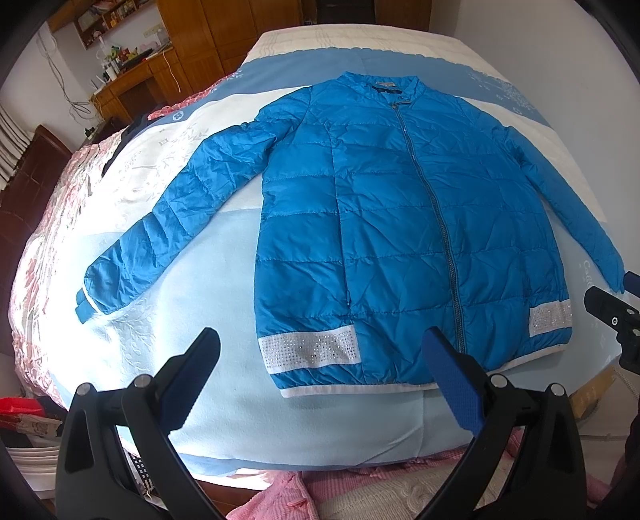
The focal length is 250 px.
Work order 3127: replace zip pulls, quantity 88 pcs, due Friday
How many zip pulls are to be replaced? The work order calls for 88 pcs.
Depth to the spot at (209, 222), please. Around 331 mm.
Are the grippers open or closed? The grippers are open.
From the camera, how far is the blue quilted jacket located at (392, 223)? Around 281 mm.
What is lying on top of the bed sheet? A blue jacket is spread out on the bed sheet.
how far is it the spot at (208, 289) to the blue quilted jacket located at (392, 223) Around 244 mm.
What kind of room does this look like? It looks like a bedroom with wooden furniture.
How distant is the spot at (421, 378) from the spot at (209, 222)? Around 341 mm.
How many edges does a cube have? A cube has 12 edges.
